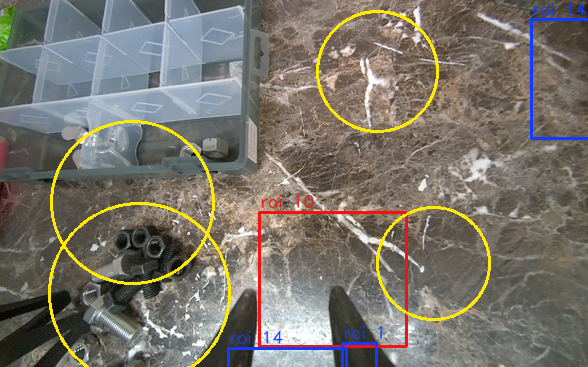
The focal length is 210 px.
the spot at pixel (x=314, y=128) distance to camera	21.0cm
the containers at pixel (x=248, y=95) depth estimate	17.6cm
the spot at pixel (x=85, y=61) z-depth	23.6cm
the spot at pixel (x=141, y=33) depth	20.0cm
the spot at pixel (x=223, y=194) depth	21.7cm
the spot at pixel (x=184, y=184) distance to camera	22.7cm
